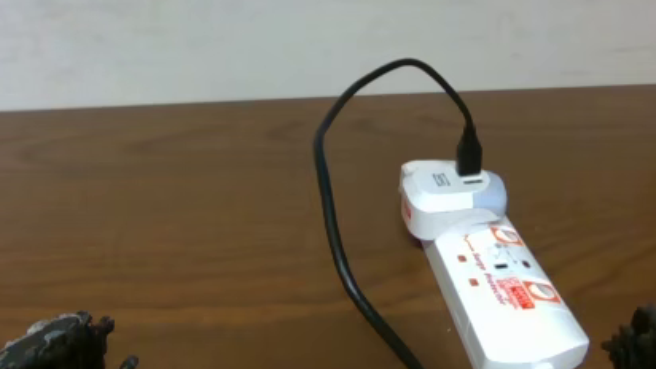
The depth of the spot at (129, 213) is 16 inches.
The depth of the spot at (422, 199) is 14 inches.
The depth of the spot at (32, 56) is 22 inches.
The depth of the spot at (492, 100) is 24 inches.
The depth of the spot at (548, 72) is 25 inches.
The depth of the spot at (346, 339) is 12 inches.
